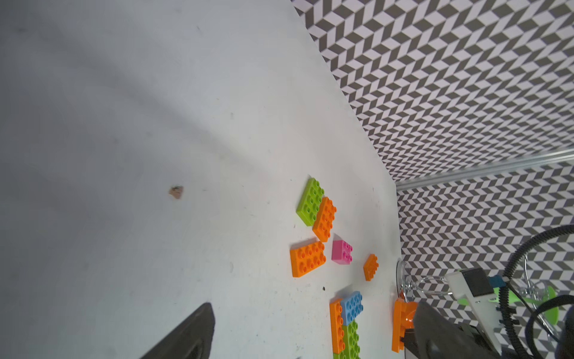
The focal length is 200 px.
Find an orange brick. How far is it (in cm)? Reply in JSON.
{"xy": [308, 258], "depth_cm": 23.7}
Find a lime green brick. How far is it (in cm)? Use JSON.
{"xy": [309, 203], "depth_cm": 26.1}
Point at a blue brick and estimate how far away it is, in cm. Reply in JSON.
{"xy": [351, 304], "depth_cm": 27.9}
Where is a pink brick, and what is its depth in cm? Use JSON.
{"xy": [341, 257], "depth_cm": 27.8}
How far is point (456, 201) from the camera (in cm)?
77.0
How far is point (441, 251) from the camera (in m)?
0.776
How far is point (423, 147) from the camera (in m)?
0.681
